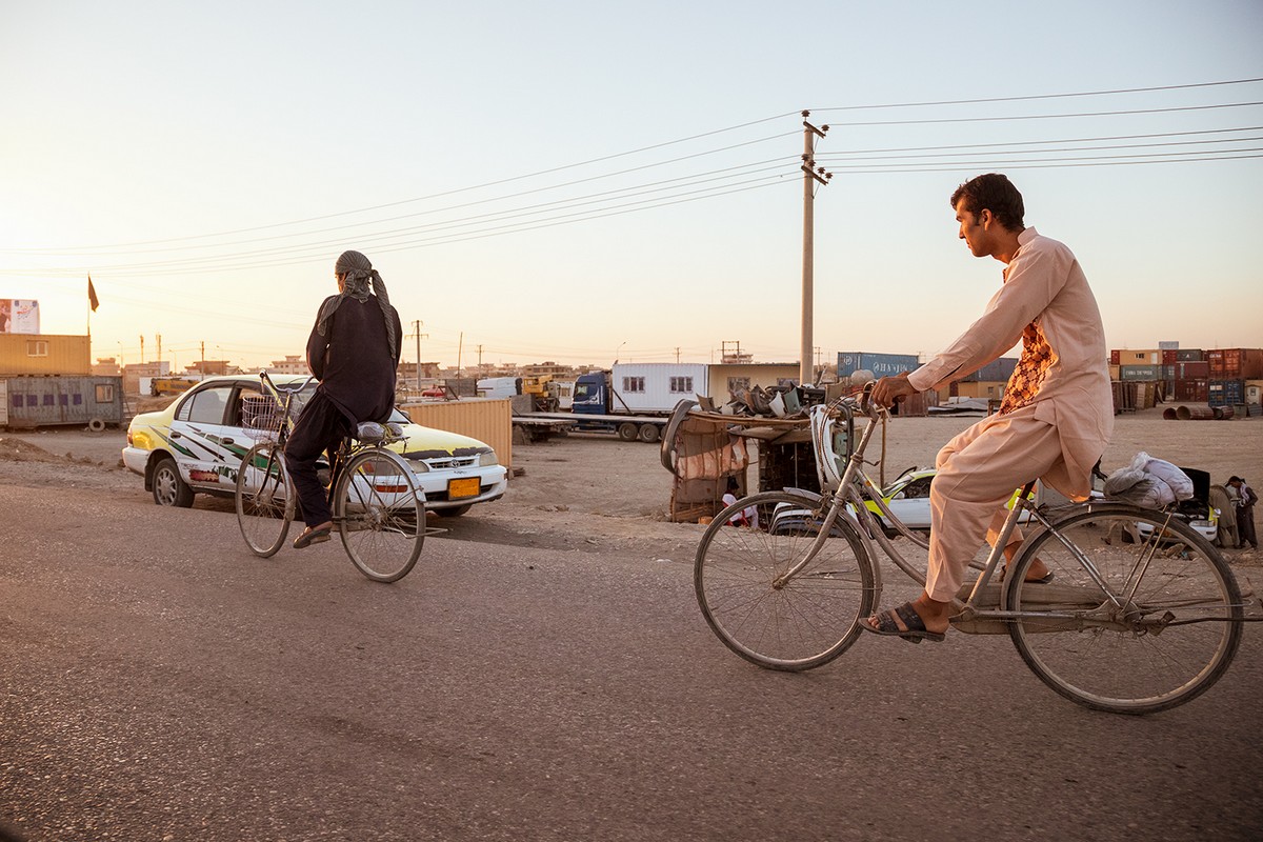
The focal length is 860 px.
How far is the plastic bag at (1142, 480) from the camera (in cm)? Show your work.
Endpoints: (1109, 475), (1192, 496)
Actual span: about 29.3 cm
Span in the image = sqrt((1192 - 1109)^2 + (496 - 475)^2) = 86 px
Depth = focal length * actual span / span in the image = 860 * 29.3 / 86 = 293.0 cm
